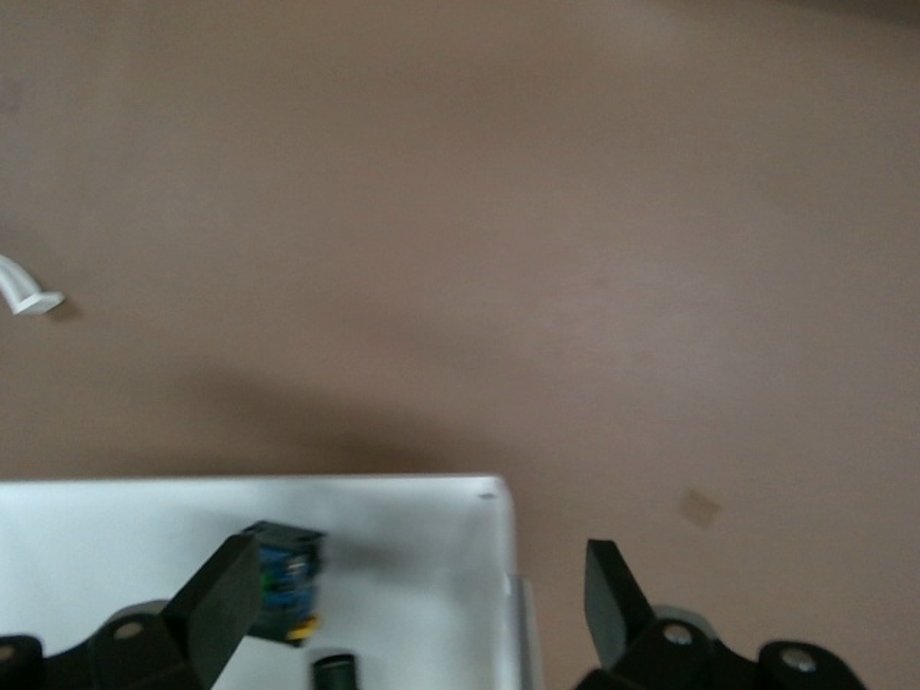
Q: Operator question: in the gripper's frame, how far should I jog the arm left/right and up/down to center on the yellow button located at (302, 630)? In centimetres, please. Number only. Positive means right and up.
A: -5.7, -6.9
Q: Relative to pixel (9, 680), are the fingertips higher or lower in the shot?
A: higher
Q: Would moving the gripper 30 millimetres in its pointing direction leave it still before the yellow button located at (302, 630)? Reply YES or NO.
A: YES
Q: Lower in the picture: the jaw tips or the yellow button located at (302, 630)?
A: the yellow button located at (302, 630)
